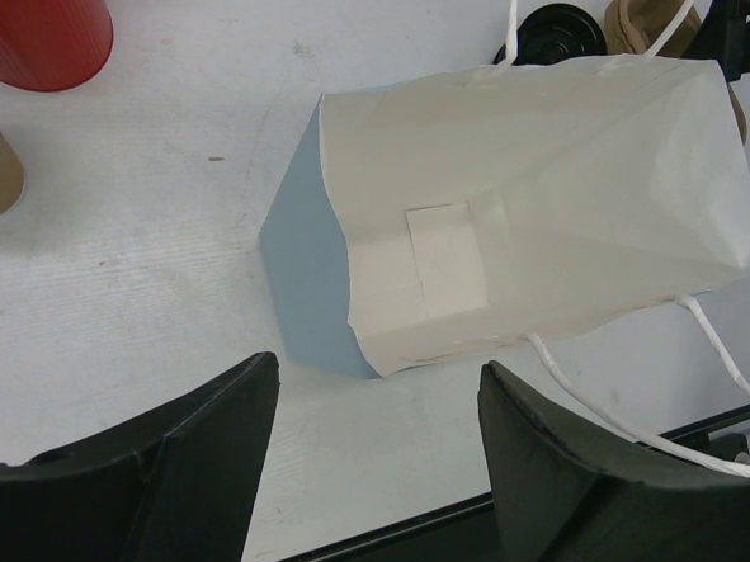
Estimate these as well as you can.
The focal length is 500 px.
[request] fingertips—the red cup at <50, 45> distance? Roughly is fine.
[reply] 35 centimeters
